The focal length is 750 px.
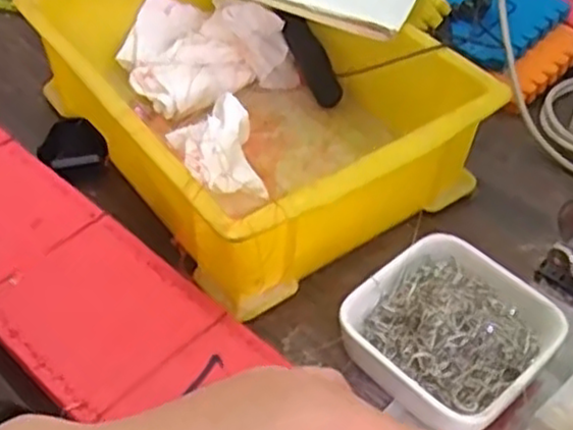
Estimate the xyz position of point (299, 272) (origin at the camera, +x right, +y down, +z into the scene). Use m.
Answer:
(0.007, 0.030, 0.384)

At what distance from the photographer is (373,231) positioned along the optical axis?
0.406 metres

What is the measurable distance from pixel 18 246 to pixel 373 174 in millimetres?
183

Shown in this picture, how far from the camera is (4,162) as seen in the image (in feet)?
1.373

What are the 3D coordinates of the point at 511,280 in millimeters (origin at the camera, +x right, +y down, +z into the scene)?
(107, 31, 359)

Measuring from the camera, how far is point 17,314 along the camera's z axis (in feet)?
1.137

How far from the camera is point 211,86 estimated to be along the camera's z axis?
1.521ft

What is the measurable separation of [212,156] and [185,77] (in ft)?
0.276

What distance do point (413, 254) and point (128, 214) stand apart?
163 mm

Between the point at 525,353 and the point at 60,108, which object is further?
the point at 60,108

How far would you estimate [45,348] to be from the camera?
333mm

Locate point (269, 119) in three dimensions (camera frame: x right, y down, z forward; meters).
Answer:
(-0.011, -0.060, 0.465)

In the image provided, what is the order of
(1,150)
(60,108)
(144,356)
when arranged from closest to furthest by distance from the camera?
(144,356) < (1,150) < (60,108)

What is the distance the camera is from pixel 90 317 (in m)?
0.345

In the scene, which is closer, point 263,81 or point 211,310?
point 211,310

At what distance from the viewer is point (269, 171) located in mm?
443

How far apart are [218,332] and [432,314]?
97mm

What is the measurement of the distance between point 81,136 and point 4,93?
12.6 cm

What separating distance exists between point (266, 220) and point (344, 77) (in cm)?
15.8

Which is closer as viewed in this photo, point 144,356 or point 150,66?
point 144,356

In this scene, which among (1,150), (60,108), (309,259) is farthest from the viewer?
(60,108)

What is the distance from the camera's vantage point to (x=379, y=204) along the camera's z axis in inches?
15.11

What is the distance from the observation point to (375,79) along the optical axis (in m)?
0.428
